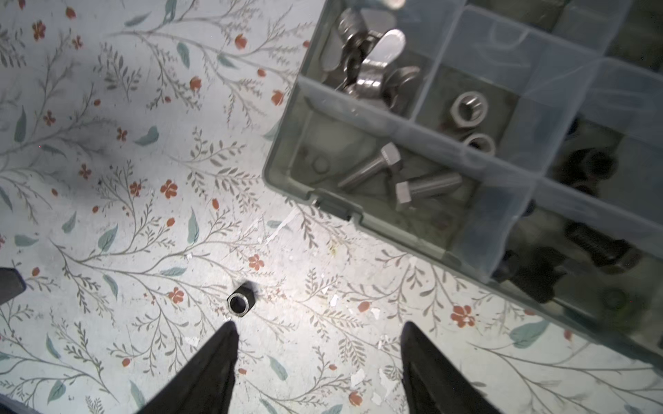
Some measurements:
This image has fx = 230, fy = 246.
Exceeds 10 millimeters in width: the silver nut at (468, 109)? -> yes
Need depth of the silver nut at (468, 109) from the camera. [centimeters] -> 17.8 centimeters
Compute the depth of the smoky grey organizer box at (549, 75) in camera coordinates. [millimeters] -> 142 millimeters
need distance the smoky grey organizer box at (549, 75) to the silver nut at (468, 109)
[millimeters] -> 45 millimeters
